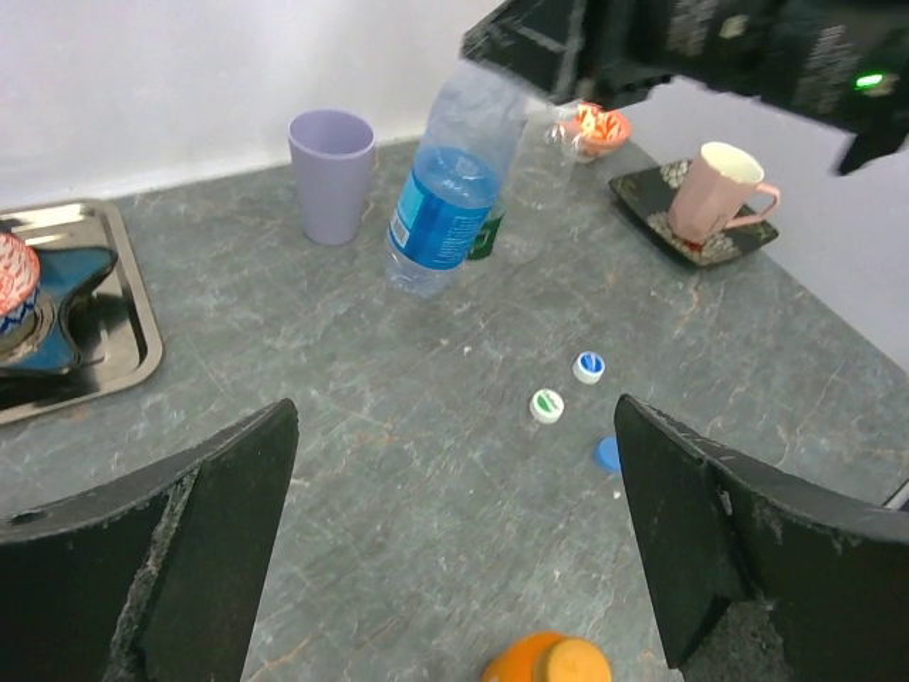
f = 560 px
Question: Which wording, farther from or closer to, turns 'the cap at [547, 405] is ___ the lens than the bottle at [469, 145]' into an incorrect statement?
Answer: Closer to

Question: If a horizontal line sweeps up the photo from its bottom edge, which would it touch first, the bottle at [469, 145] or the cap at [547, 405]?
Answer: The cap

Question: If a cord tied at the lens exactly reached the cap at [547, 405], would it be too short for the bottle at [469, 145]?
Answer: No

